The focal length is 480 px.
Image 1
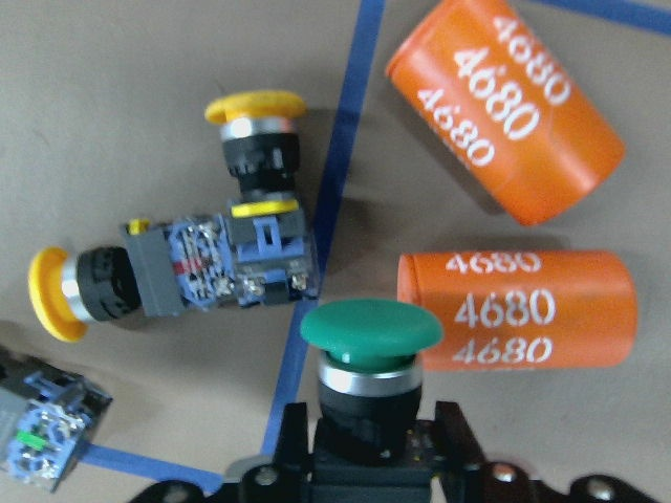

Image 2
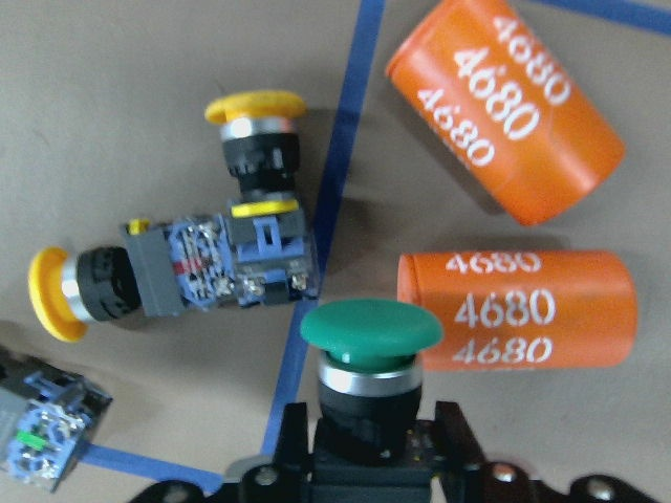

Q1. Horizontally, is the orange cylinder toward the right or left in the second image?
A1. right

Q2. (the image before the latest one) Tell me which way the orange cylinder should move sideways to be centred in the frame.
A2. left

